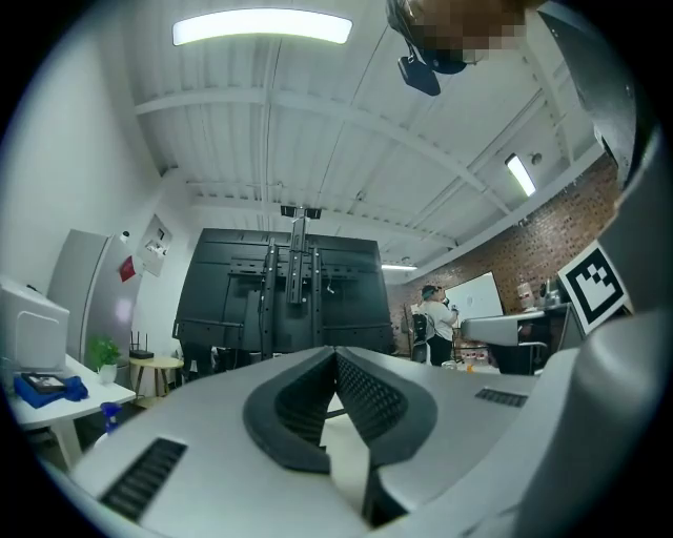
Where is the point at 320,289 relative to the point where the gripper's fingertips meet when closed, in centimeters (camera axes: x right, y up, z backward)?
(-8.2, -6.2, -66.2)

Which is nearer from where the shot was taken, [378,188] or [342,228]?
[378,188]

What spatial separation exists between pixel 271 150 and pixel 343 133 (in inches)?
35.15

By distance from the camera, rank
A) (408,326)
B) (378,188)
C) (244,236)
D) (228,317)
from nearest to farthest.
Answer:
1. (228,317)
2. (244,236)
3. (378,188)
4. (408,326)

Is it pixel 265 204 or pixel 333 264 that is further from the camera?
pixel 265 204

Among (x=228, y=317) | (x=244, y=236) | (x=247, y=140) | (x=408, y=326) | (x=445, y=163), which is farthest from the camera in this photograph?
(x=408, y=326)

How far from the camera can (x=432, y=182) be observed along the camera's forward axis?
2149mm

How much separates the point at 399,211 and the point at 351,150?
1.551m

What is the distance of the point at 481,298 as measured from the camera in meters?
2.520

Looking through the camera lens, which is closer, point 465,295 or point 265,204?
point 265,204

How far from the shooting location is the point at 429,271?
4.579 metres

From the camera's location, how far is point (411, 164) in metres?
1.883

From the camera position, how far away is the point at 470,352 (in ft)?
8.920

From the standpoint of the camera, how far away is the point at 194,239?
2.282 metres

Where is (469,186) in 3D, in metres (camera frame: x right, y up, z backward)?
(2.369, 1.409, -2.135)

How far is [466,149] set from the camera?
1.545 m

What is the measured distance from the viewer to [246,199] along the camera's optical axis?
2.310 m

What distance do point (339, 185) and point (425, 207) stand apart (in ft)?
5.689

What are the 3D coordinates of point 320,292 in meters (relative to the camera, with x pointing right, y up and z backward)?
(-0.073, -0.130, -0.767)

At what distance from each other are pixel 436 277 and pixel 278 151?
4.954 m

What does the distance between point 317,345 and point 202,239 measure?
3.322ft

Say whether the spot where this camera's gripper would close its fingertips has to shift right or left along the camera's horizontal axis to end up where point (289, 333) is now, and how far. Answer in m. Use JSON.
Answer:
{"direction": "left", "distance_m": 0.236}

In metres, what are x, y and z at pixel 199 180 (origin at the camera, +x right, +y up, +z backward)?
(-2.037, 1.293, -1.776)

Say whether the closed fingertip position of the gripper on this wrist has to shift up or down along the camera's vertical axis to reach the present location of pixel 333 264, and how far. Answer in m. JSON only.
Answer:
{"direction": "up", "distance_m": 0.064}

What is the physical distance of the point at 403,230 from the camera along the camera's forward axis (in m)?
3.235

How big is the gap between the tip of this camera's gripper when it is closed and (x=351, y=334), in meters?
0.784

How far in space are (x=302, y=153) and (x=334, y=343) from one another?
2095mm
